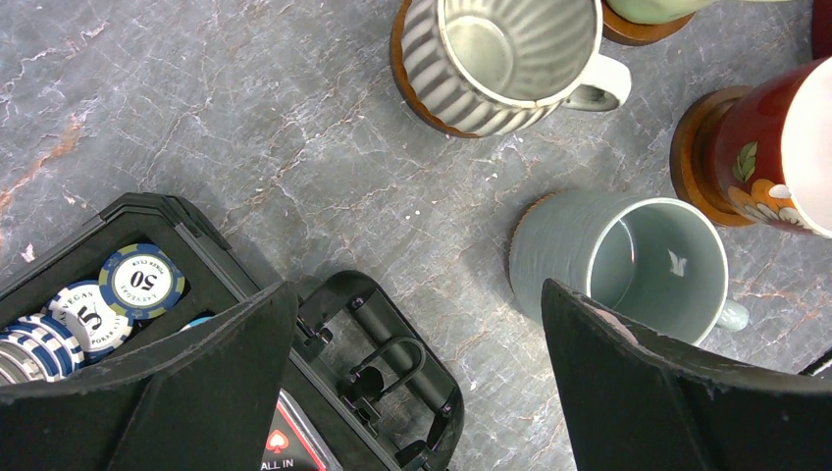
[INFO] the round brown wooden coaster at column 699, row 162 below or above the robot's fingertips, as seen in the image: above
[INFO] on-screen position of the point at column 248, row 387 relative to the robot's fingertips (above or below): below
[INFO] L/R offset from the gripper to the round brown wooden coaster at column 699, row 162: right: 21.2 cm
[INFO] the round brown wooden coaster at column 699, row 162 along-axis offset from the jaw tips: 16.3 cm
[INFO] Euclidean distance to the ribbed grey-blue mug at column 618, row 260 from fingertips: 21.9 cm
